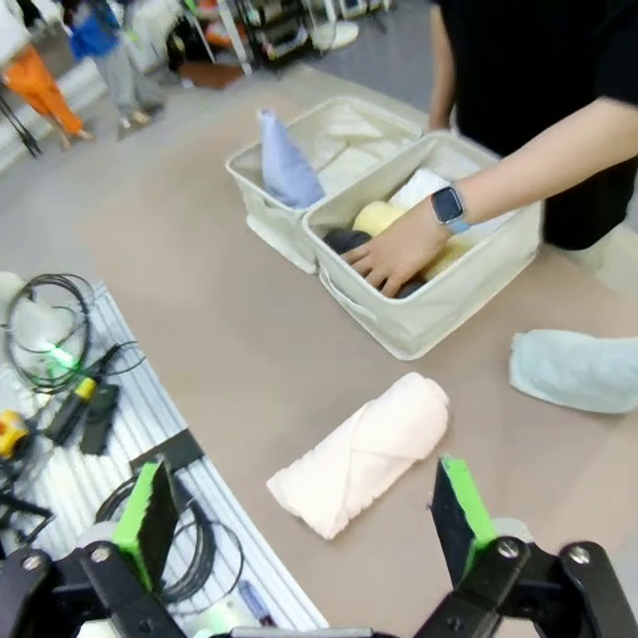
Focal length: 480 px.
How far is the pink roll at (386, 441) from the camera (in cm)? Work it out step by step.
Actual size: about 22.0 cm
Opposite edges: (294, 513), (446, 395)
Size in the image = sqrt((446 - 294)^2 + (513 - 395)^2) = 192 px
Depth = focal length * actual size / size in the image = 480 * 22.0 / 192 = 55.0 cm
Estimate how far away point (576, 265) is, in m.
0.66
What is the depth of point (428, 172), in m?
0.72
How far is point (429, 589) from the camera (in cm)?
48.6
